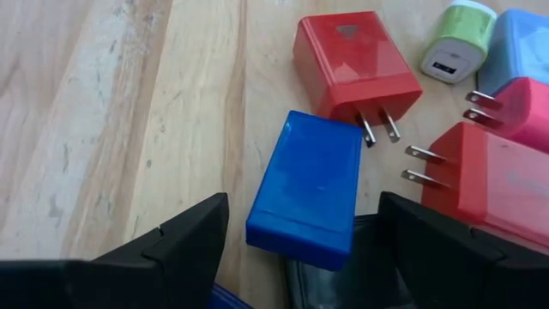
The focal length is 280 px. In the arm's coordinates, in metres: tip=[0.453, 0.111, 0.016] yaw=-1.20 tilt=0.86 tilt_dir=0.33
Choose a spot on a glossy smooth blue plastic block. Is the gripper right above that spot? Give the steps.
Glossy smooth blue plastic block: at (306, 189)
Where the gripper would land: (302, 201)
Error right in the image ≈ -0.001 m
Error up in the image ≈ 0.000 m
Image right, in the arm's axes = (cos(yaw), sin(yaw)) = (cos(-1.20), sin(-1.20)) = (0.362, -0.932)
Image up, in the arm's axes = (-sin(yaw), cos(yaw)) = (0.932, 0.362)
Move = error right × image right + error up × image up = -0.001 × (0.362, -0.932) + 0.000 × (0.932, 0.362) = (0.000, 0.001) m
Goal = tip + move = (0.453, 0.111) + (0.000, 0.001) = (0.453, 0.112) m
Length of the move = √(0.000² + 0.001²) = 0.001 m
Lined up (within 0.02 m)? 0.001 < 0.02, so yes
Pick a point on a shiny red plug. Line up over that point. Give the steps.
Shiny red plug: at (353, 63)
Where the gripper would land: (302, 201)
Error right in the image ≈ 0.024 m
Error up in the image ≈ 0.062 m
Image right, in the arm's axes = (cos(yaw), sin(yaw)) = (cos(-1.20), sin(-1.20)) = (0.362, -0.932)
Image up, in the arm's axes = (-sin(yaw), cos(yaw)) = (0.932, 0.362)
Move = error right × image right + error up × image up = 0.024 × (0.362, -0.932) + 0.062 × (0.932, 0.362) = (0.066, 0.000) m
Goal = tip + move = (0.453, 0.111) + (0.066, 0.000) = (0.519, 0.111) m
Length of the move = √(0.066² + 0.000²) = 0.066 m
Lined up to begin with (within 0.02 m)? 0.066 ≥ 0.02, so no
